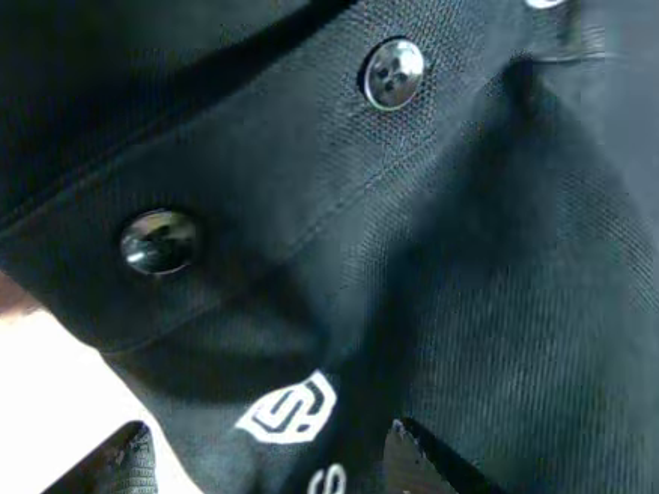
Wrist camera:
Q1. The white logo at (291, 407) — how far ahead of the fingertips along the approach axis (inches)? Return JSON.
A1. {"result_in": 0.3}

